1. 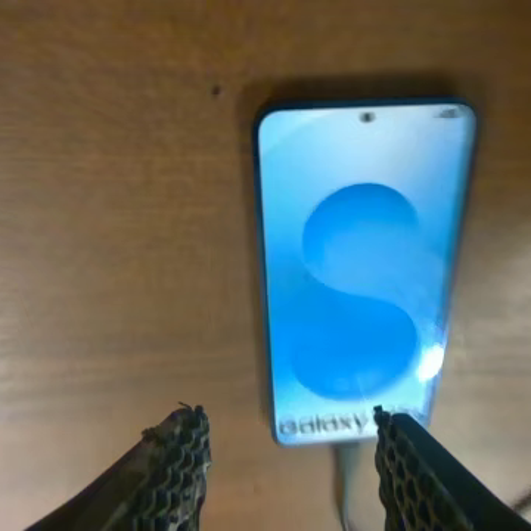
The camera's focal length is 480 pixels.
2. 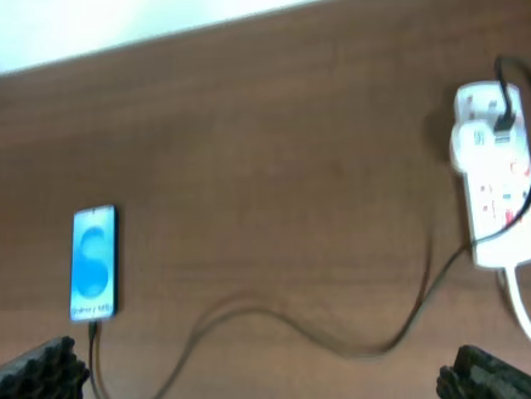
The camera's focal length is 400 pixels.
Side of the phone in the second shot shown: left.
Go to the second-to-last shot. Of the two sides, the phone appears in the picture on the right.
